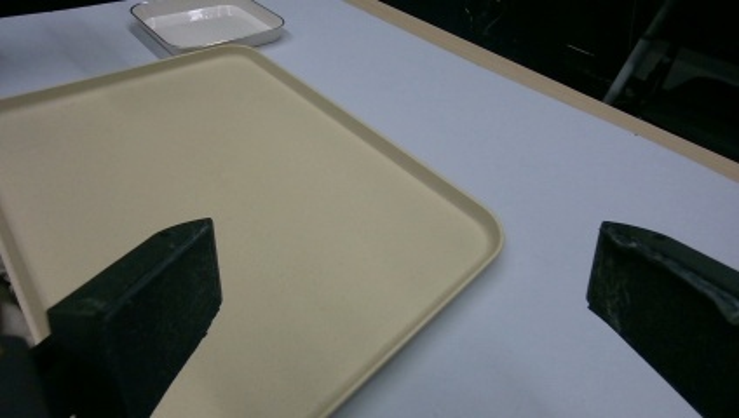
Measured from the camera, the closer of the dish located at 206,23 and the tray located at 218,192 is the tray.
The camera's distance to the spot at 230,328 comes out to 0.214 metres.
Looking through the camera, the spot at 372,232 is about 0.272 metres away.
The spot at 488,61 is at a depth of 0.504 metres.
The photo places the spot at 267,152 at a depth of 0.324 metres.
